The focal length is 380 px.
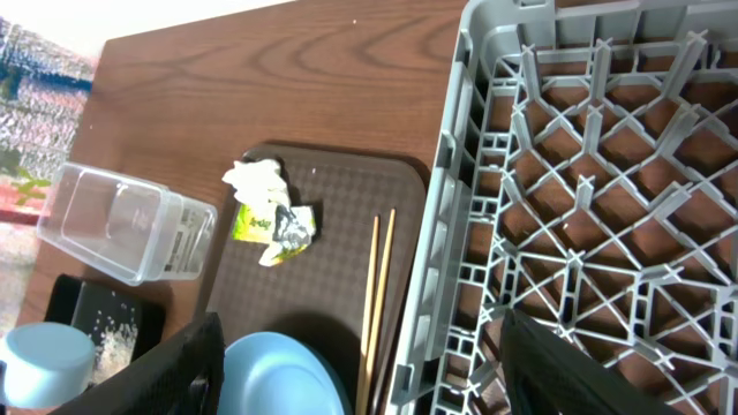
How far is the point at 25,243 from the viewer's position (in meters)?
0.81

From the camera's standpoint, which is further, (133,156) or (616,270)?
(133,156)

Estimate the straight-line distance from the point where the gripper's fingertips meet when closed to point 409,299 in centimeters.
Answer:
20.6

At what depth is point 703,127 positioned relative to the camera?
0.990 ft

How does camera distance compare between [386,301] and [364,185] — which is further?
[364,185]

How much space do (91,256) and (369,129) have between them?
17.69 inches

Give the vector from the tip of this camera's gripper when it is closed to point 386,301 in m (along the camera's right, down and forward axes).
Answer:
(0.023, 0.068, 0.308)

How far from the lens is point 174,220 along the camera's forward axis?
1.612 ft

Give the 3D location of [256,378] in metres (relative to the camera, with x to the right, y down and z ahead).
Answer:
(-0.131, 0.208, 0.448)

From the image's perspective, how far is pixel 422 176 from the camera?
16.44 inches

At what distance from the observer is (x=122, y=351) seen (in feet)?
1.94

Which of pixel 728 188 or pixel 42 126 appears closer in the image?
pixel 728 188

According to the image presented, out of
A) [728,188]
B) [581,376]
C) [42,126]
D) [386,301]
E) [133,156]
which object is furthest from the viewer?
[42,126]

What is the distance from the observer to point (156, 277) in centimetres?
48.0

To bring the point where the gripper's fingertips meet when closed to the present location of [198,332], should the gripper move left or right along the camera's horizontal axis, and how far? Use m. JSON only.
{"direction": "left", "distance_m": 0.040}

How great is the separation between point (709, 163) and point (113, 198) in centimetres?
85.3

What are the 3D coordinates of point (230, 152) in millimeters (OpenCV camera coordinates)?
(-209, -82, 577)

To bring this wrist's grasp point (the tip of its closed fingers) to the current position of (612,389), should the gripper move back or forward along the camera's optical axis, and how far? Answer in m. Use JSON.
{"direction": "back", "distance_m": 0.033}

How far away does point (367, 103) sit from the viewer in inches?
18.73

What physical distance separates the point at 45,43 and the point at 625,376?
1139mm

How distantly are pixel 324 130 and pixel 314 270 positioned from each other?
0.601ft

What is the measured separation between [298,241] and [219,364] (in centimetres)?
36.2

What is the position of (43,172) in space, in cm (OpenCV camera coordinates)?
(-71.4, -7.4, 82.1)

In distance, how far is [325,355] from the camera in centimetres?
42.2

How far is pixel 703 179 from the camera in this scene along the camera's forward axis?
0.28 m

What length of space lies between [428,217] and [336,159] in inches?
8.10

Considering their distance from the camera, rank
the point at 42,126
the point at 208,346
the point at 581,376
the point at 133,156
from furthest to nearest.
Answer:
the point at 42,126
the point at 133,156
the point at 208,346
the point at 581,376
